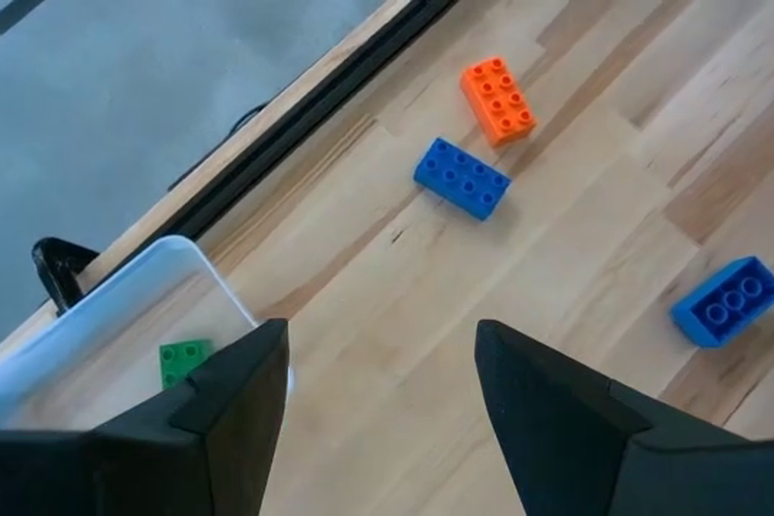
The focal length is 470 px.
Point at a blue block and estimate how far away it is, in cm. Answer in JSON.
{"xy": [723, 307], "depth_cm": 31.3}
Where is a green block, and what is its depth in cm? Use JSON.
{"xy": [188, 353], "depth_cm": 32.4}
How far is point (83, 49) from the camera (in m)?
1.378
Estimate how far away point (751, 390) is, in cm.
32.1
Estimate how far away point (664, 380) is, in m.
0.324
